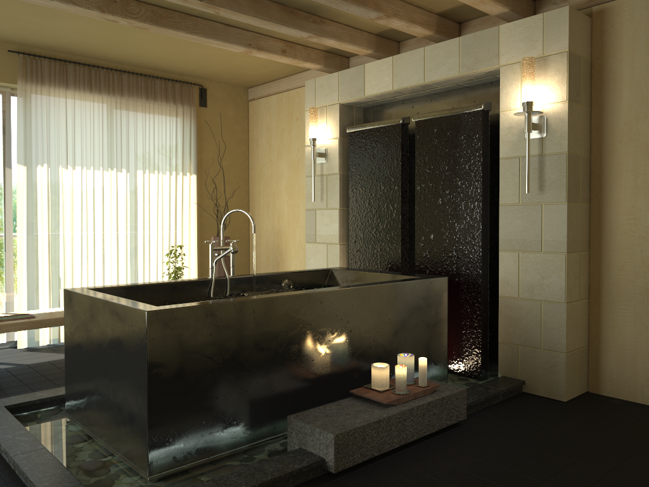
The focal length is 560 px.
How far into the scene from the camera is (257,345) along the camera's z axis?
108 inches

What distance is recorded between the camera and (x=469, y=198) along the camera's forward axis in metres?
3.97

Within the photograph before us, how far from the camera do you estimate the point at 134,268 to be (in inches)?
220

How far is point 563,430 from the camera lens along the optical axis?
3009 mm

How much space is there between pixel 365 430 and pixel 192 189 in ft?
13.2

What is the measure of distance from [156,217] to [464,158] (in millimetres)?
3240

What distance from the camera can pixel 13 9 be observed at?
4.06 m

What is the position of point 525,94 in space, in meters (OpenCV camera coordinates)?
(1.24, -0.87, 3.48)

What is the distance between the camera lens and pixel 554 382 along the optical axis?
139 inches

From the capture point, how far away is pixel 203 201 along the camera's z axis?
6.13 metres

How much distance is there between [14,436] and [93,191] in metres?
2.99

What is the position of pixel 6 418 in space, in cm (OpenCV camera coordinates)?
(-170, 98, 299)

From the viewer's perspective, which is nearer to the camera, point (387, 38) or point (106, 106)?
point (387, 38)

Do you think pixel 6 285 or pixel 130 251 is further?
pixel 130 251

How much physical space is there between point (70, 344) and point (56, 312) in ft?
5.23

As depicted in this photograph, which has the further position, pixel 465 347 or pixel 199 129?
pixel 199 129

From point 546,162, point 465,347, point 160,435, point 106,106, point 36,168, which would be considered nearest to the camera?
point 160,435

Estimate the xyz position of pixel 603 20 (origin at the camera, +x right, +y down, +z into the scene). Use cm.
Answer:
(177, -136, 358)

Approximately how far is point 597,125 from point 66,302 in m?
3.40

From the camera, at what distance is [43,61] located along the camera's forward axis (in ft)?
16.4

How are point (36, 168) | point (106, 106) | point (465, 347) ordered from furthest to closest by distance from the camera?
point (106, 106)
point (36, 168)
point (465, 347)

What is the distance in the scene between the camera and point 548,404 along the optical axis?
344cm

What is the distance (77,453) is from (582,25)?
3779 millimetres
